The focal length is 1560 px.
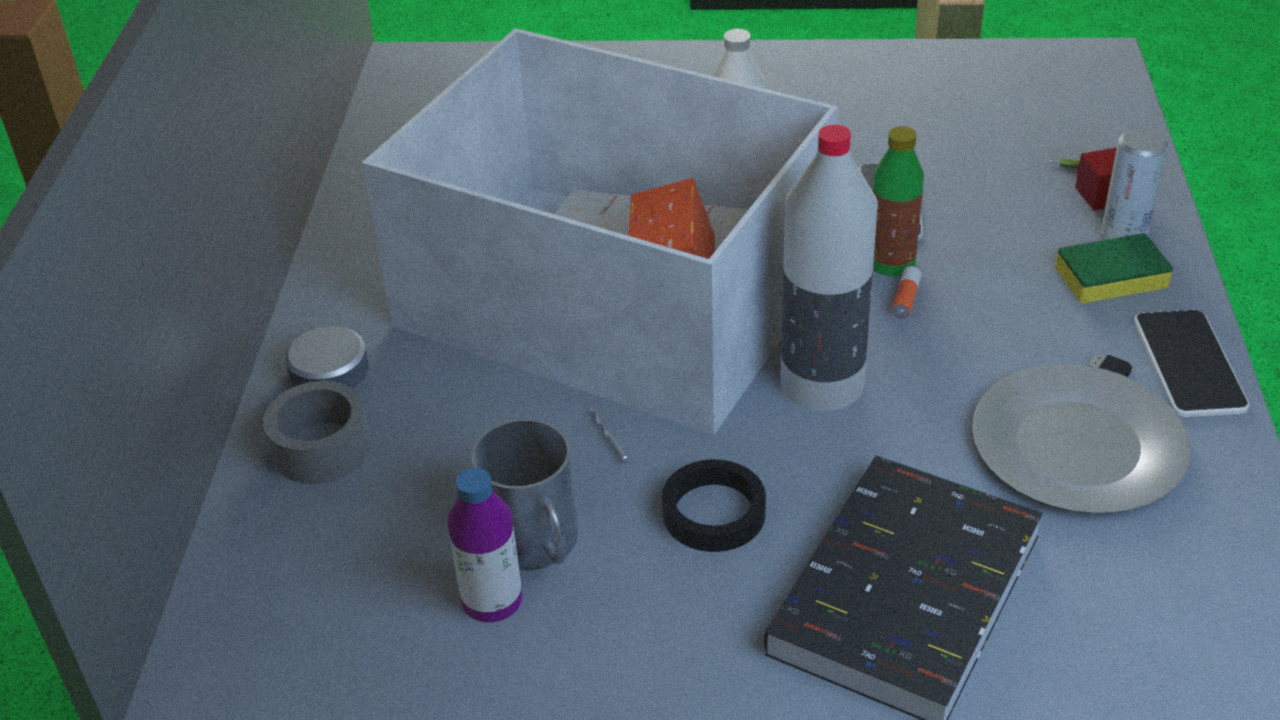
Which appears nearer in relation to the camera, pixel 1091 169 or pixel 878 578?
pixel 878 578

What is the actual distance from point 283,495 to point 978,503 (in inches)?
26.72

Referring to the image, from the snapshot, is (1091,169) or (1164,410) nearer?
(1164,410)

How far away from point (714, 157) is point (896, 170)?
207mm

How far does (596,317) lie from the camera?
5.160 ft

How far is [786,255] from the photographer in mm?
1523

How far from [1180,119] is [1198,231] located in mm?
1543

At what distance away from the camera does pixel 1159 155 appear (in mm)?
1713

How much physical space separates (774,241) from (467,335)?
1.156 feet

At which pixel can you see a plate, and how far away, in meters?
(1081, 438), 1.565 meters

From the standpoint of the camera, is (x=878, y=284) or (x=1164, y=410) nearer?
(x=1164, y=410)

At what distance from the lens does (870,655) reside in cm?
133.8

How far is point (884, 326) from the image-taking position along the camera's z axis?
5.620 ft

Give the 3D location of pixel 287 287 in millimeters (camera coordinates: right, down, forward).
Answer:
(-408, -84, 1808)

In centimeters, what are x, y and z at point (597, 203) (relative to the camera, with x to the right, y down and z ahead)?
(-4.9, -18.1, 180.4)

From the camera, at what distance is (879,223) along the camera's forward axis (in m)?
1.740

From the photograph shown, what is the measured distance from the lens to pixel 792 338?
1.574 meters

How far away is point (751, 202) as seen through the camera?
5.828 feet
